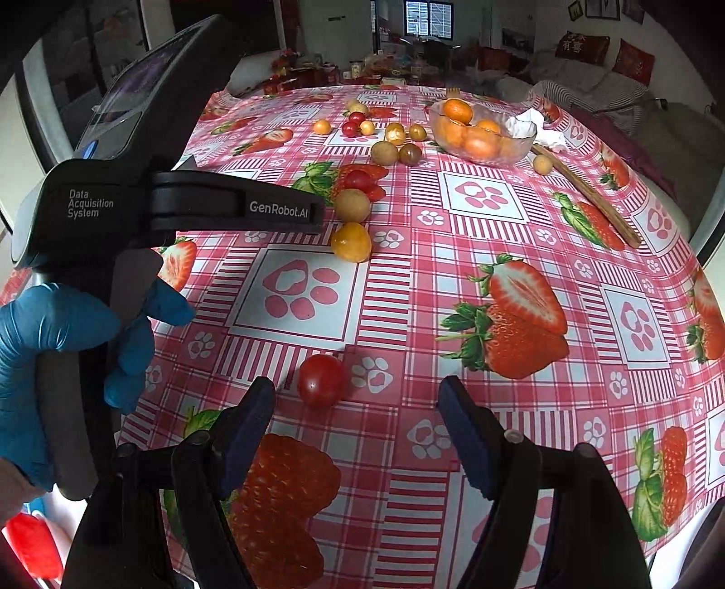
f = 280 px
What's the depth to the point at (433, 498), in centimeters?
9 cm.

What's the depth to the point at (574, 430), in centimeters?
10 cm.

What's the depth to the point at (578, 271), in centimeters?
16 cm.

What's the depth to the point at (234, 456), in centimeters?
7 cm.

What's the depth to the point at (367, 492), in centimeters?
10 cm.

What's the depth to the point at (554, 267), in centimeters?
16 cm.

